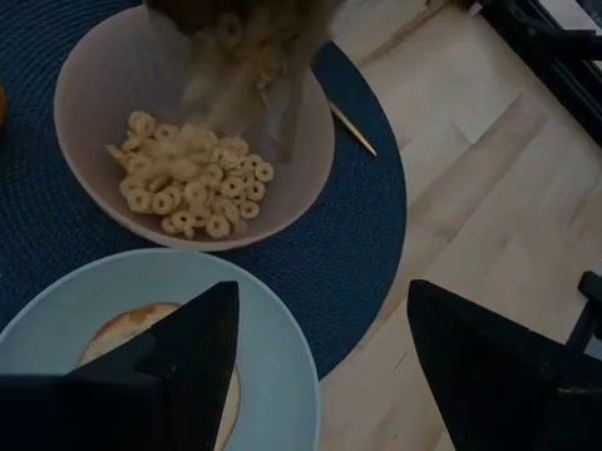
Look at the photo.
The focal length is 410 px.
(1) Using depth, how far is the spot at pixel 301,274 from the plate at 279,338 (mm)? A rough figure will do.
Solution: 58
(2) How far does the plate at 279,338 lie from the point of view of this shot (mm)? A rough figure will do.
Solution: 274
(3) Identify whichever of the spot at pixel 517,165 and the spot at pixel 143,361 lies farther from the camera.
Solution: spot at pixel 517,165
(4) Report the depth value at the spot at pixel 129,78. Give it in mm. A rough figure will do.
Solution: 274
